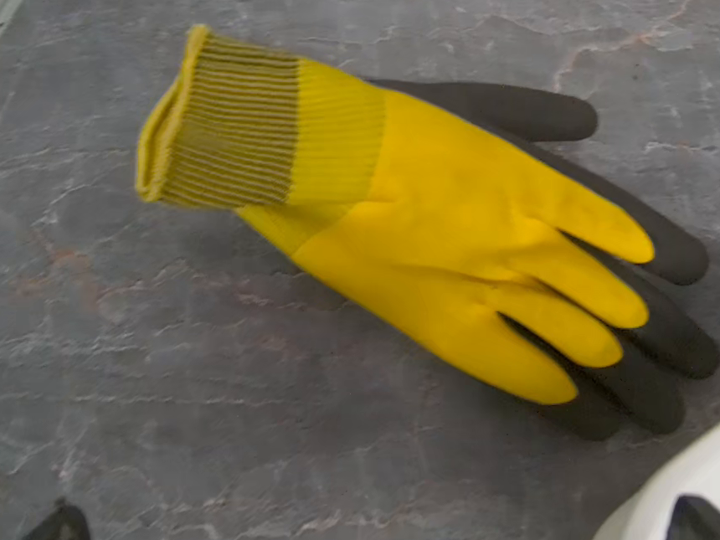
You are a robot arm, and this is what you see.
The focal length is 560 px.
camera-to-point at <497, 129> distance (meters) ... 0.23
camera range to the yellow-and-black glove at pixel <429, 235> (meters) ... 0.23
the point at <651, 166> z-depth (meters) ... 0.26
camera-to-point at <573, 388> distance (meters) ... 0.20
